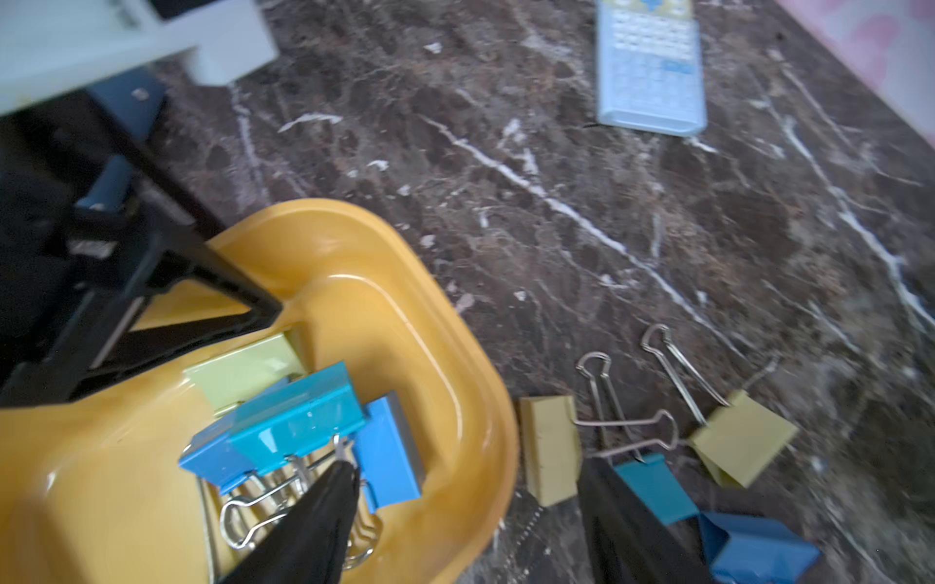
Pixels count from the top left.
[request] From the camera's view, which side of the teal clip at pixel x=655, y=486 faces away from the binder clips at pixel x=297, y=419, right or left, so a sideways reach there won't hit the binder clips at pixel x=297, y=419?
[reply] Right
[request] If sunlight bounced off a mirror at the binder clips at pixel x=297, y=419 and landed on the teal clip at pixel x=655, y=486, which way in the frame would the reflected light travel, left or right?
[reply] Right
